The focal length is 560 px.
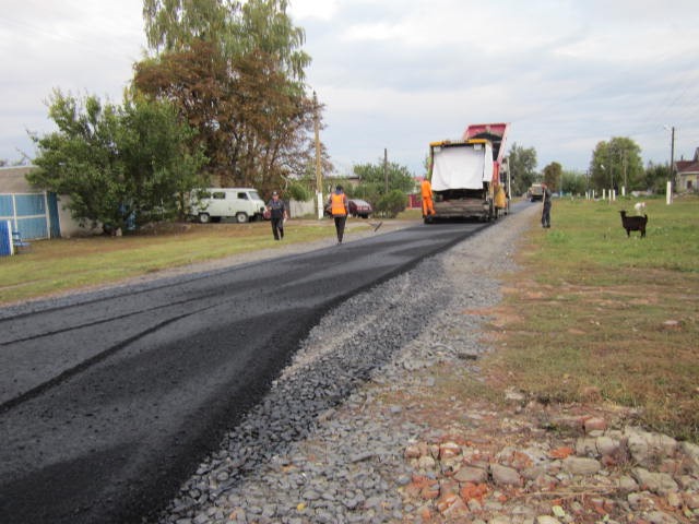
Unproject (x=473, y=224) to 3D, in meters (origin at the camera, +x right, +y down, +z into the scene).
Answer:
(5.40, -1.64, 24.38)

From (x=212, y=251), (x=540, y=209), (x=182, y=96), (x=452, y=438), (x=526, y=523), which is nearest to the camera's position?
(x=526, y=523)

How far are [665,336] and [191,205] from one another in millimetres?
27629

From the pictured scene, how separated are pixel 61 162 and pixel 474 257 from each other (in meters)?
20.3

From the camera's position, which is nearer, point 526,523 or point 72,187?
point 526,523

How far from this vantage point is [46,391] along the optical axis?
4.62 m

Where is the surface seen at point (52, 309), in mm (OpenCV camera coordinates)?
(-4334, 694, 8172)

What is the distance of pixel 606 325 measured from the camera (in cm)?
630

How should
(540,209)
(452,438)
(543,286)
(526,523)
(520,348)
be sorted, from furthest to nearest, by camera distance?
(540,209) → (543,286) → (520,348) → (452,438) → (526,523)

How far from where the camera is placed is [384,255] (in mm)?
13258

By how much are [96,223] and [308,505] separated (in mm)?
26673

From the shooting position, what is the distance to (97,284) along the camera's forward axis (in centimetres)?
1111

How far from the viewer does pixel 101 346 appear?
5.95m

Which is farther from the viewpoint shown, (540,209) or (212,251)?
(540,209)

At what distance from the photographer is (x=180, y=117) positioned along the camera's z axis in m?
33.7

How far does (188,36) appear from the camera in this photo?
35.3m

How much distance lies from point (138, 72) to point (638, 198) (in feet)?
169

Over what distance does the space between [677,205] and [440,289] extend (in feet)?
124

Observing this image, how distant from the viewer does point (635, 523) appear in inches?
107

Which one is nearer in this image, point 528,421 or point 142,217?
point 528,421

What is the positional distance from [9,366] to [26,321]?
225cm

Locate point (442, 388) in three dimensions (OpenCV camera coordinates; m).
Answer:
(0.77, 1.04, 4.61)

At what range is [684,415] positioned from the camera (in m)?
3.73
